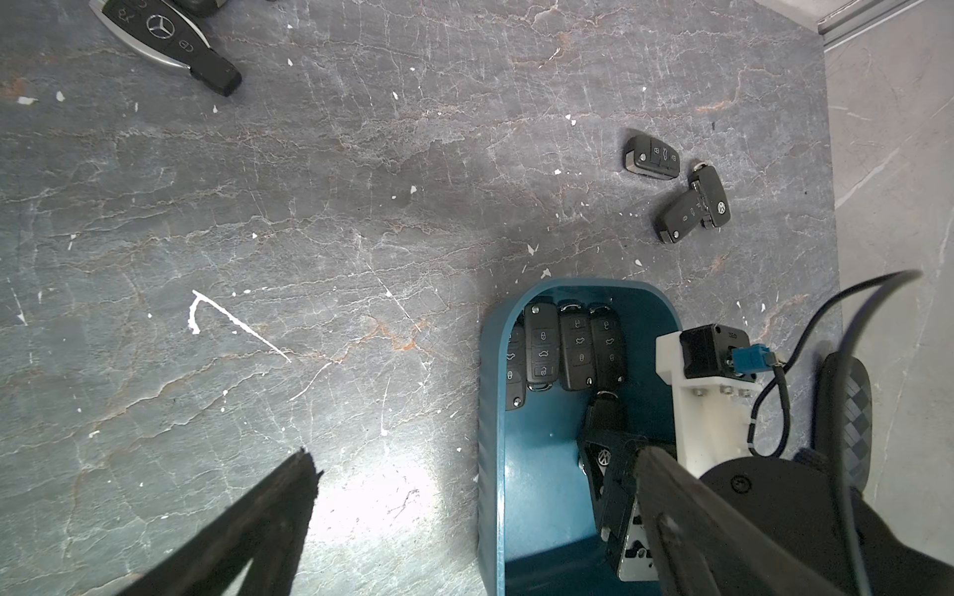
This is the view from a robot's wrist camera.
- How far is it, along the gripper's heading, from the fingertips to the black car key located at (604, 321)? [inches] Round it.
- Around 7 in forward.
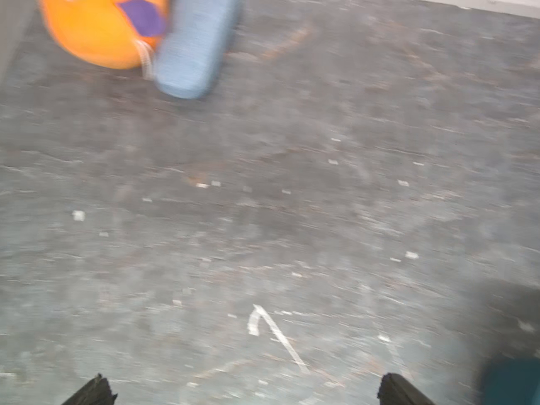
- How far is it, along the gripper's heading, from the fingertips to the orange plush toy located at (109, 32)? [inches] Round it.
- Around 10 in forward.
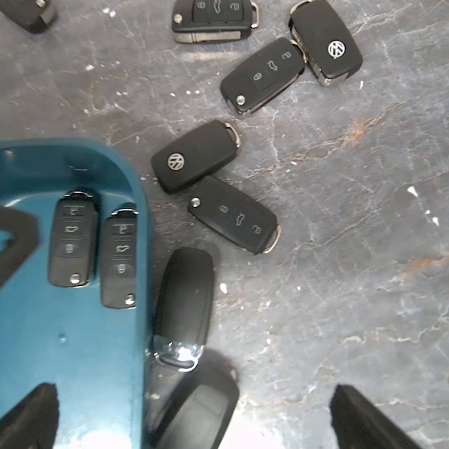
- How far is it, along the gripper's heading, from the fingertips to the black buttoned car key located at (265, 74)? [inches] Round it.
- Around 8 in forward.
